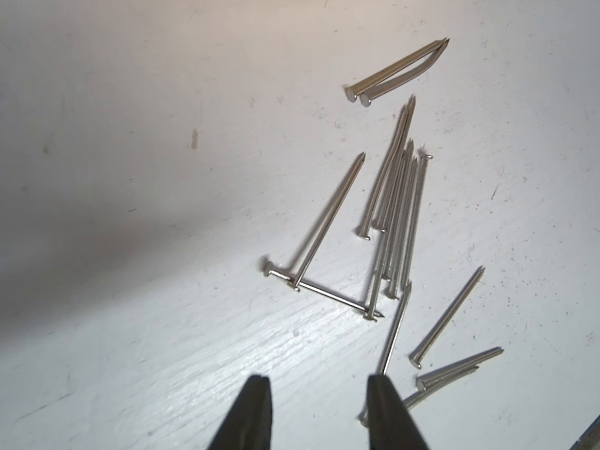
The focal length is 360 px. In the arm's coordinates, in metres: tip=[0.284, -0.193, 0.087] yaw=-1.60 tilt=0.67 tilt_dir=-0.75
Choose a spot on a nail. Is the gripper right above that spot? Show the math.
Nail: pixel (419, 352)
Where the gripper would land: (248, 311)
Error right in the picture ≈ 0.098 m
Error up in the picture ≈ -0.036 m
Picture right, in the arm's axes = (cos(yaw), sin(yaw)) = (cos(-1.60), sin(-1.60)) = (-0.029, -1.000)
Picture up, in the arm's axes = (-sin(yaw), cos(yaw)) = (1.000, -0.029)
Move = error right * picture right + error up * picture up = 0.098 * (-0.029, -1.000) + (-0.036) * (1.000, -0.029) = (-0.039, -0.097) m
Target = tip + move = (0.284, -0.193) + (-0.039, -0.097) = (0.245, -0.290) m
Distance to move = sqrt((-0.039)^2 + (-0.097)^2) = 0.105 m
Lined up (within 0.02 m)? 0.105 >= 0.02, so no
